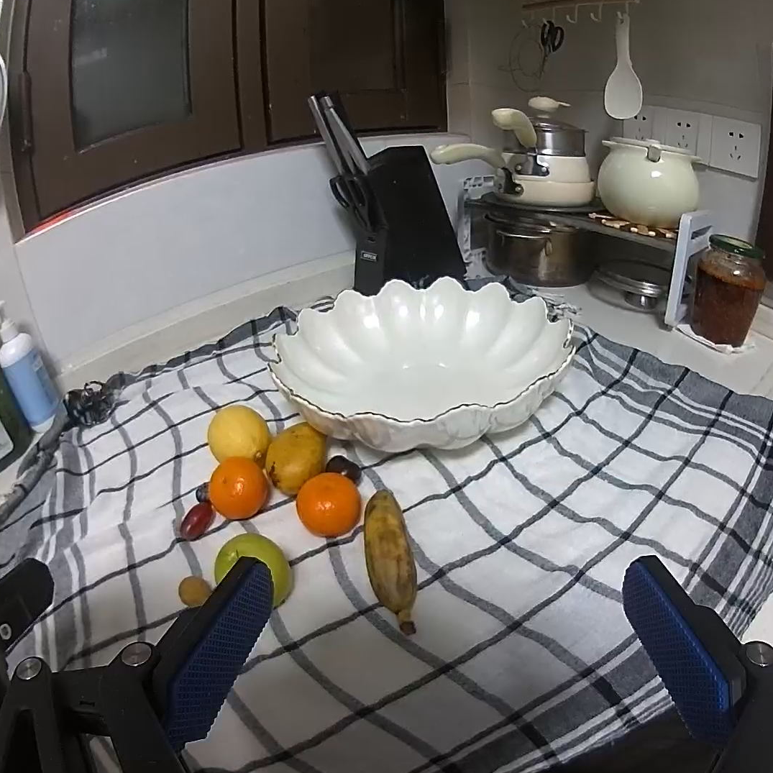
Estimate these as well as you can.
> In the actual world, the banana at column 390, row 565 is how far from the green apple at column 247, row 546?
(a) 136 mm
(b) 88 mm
b
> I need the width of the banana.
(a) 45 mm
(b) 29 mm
b
